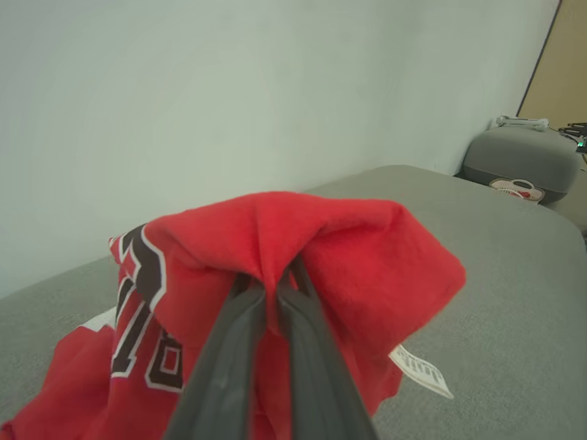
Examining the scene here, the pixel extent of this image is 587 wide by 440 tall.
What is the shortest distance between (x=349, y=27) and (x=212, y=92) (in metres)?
0.318

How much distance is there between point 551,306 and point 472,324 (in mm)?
146

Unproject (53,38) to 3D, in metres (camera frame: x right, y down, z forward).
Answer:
(-0.235, -0.179, 0.290)

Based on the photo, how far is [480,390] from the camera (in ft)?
0.760

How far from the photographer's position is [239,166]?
20.32 inches

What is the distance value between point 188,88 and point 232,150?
11.5 centimetres

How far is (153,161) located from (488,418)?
456mm

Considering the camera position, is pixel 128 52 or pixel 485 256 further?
pixel 485 256

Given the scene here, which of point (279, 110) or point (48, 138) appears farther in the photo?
point (279, 110)

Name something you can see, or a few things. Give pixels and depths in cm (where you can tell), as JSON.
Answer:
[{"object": "clothing", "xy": [284, 244]}, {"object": "grey seat", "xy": [503, 244]}, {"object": "pale wall", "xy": [76, 91], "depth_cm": 32.3}, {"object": "white tag", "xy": [421, 370]}]

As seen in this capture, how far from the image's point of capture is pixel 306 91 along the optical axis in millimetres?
569

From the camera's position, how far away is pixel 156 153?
16.16 inches

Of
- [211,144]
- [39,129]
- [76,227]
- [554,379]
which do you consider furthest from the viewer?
[211,144]

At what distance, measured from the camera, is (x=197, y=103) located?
420 millimetres

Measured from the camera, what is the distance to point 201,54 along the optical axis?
39.7 centimetres

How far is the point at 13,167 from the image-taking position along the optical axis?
1.021 feet

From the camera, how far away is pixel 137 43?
342 mm

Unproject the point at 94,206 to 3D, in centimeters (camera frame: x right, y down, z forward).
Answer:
(-26.0, -1.7, 38.4)
